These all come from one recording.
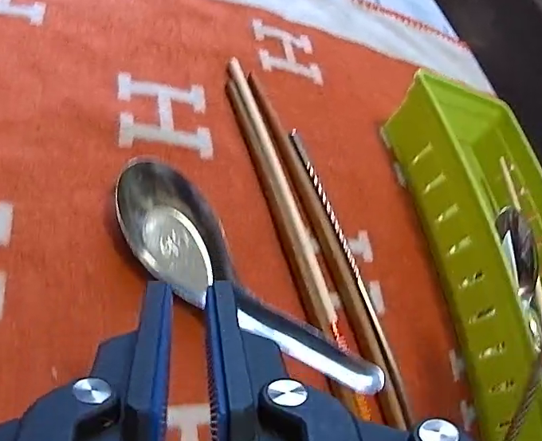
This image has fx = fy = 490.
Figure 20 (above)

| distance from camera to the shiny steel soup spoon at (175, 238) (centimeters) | 18.8 |
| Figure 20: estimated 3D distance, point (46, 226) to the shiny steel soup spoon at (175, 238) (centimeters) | 5.0 |
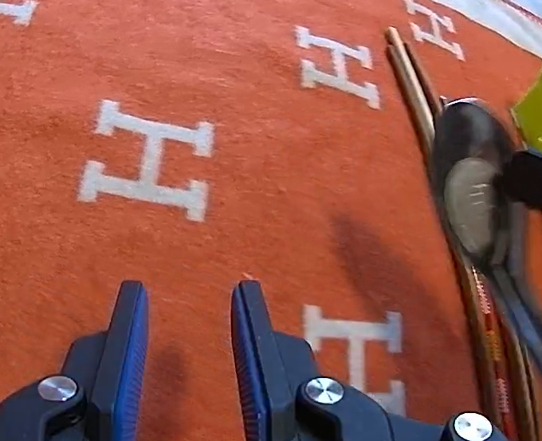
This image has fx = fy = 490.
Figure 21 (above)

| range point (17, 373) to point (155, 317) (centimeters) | 4.8 |
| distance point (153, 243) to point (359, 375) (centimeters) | 9.1 |
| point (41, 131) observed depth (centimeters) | 16.1 |
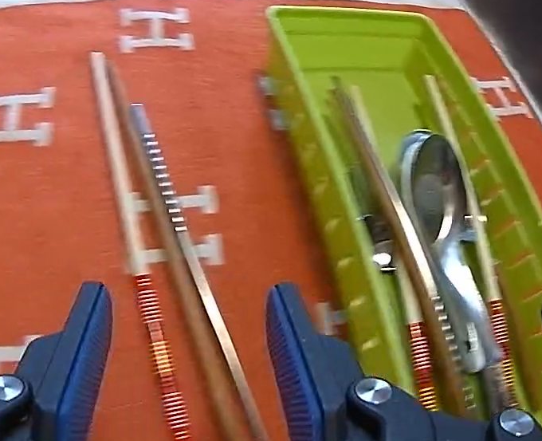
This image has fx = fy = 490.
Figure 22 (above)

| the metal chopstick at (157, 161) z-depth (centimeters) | 24.9 |
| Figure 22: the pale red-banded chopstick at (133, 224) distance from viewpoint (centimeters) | 22.8 |
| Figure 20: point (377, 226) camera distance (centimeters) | 26.4 |
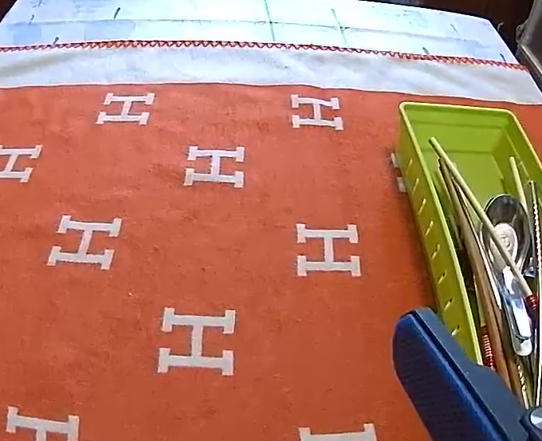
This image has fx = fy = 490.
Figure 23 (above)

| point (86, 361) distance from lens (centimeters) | 27.8 |
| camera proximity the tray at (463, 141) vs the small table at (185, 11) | tray |
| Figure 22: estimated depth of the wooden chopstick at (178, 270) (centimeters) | 22.1 |
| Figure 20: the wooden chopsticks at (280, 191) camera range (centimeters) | 23.0 |
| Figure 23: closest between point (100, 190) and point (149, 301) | point (149, 301) |
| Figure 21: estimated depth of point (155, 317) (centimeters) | 15.4 |
